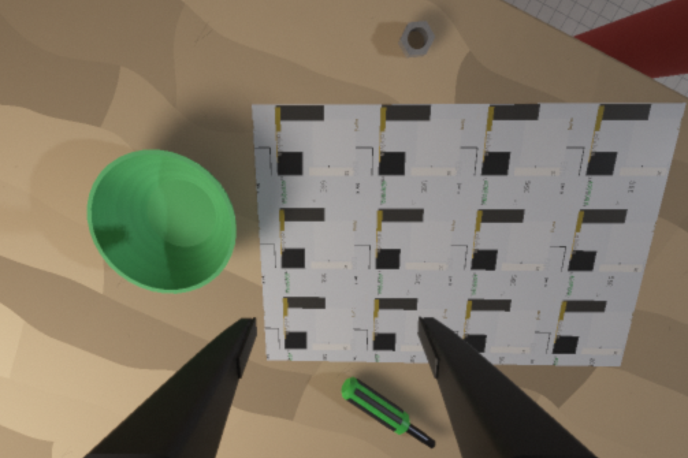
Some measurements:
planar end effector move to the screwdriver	3.9 centimetres right; 14.1 centimetres down.
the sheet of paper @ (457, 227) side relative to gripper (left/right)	Right.
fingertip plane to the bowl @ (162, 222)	11.4 centimetres.
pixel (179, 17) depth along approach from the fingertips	11.9 centimetres.
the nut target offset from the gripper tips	5.7 centimetres right; 14.3 centimetres up; 10.9 centimetres forward.
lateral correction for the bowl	13.3 centimetres left.
